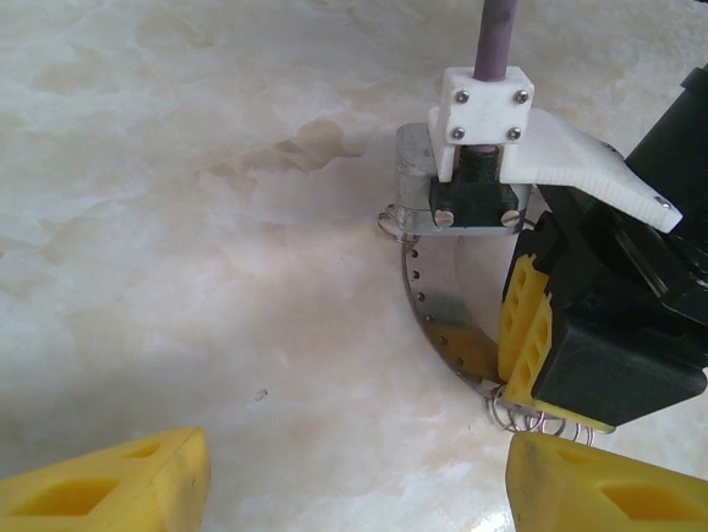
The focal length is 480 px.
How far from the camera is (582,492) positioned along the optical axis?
0.067 metres

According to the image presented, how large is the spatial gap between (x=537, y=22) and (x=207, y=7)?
261 millimetres

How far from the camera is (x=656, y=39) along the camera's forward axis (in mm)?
451

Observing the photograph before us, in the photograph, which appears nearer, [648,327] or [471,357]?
[648,327]

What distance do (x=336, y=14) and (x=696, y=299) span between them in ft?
0.841

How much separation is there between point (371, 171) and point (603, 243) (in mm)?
130

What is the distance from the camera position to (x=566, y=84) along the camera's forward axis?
0.359m

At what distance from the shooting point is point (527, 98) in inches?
4.53

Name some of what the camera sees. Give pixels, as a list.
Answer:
- keyring (506,409)

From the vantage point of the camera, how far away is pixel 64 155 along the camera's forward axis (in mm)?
195

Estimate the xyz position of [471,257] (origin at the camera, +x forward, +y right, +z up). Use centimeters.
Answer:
(25.2, 6.1, 0.4)

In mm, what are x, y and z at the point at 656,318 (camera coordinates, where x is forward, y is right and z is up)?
(146, 93, -16)

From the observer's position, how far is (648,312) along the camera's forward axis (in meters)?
0.145

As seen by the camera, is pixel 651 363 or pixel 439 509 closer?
pixel 651 363

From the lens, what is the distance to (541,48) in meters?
0.366

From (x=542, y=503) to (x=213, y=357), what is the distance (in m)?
0.135

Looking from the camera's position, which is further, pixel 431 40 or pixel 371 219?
pixel 431 40

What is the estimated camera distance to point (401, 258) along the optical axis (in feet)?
0.772
